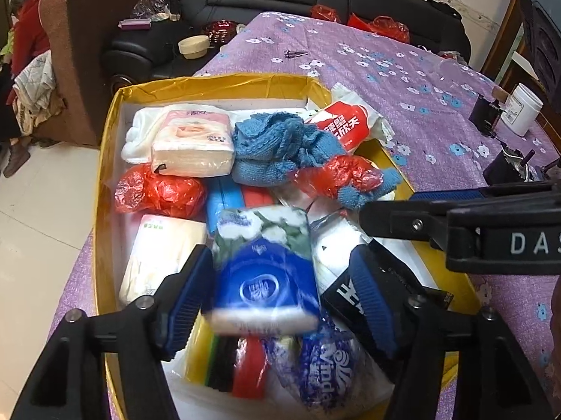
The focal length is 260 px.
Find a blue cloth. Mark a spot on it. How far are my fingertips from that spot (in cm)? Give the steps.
Where the fingertips would meet: at (281, 248), depth: about 13.1 cm
Blue cloth: at (274, 145), depth: about 17.1 cm
Forward = object depth - fingertip depth = 17.1 - 13.1 = 4.0 cm
Right of the fingertips: about -0.5 cm
Down from the fingertips: about -5.7 cm
Total distance = sqrt(forward^2 + right^2 + down^2) = sqrt(4.0^2 + (-0.5)^2 + (-5.7)^2) = 7.0 cm
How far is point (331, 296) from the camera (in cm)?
14.2
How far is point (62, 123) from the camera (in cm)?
104.0
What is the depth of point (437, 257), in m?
0.179
